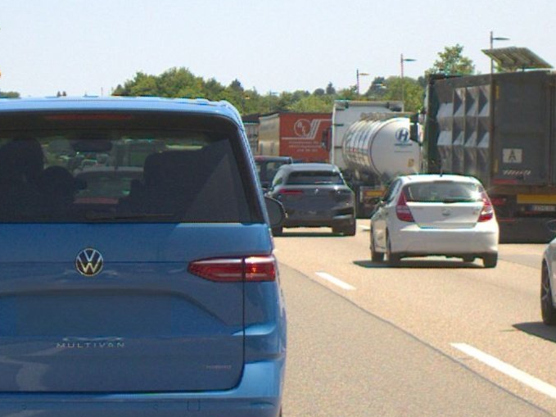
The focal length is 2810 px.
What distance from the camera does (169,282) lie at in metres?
12.8

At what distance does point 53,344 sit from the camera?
12745 mm

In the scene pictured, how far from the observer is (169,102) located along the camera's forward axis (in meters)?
13.1

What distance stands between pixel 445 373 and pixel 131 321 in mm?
8292

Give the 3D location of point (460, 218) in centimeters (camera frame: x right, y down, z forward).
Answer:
(285, 15, 4410)

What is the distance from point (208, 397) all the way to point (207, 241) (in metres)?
0.71

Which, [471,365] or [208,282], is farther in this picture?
[471,365]

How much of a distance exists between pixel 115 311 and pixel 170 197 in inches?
24.0

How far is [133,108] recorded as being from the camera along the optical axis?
1313 centimetres

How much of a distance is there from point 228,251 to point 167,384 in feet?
2.18

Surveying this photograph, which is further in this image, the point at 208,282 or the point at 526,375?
the point at 526,375

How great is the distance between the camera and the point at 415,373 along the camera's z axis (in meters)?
21.0

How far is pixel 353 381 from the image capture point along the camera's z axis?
20.3 meters

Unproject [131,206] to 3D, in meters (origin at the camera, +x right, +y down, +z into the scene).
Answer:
(-0.67, -0.01, 12.86)

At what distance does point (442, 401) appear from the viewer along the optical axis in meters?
18.4

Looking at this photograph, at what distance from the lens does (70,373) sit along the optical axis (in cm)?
1279

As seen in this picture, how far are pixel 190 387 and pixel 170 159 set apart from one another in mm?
1036

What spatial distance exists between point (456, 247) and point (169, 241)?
31203 millimetres

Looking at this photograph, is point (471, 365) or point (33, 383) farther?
point (471, 365)

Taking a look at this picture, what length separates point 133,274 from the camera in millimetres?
12779

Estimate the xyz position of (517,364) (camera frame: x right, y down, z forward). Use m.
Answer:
(1.84, 1.20, 21.77)
